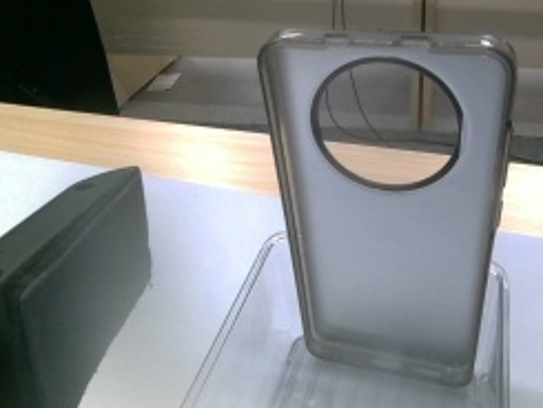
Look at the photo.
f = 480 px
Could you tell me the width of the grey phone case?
Roughly 8.1 cm
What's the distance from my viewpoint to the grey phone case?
Roughly 19.1 cm
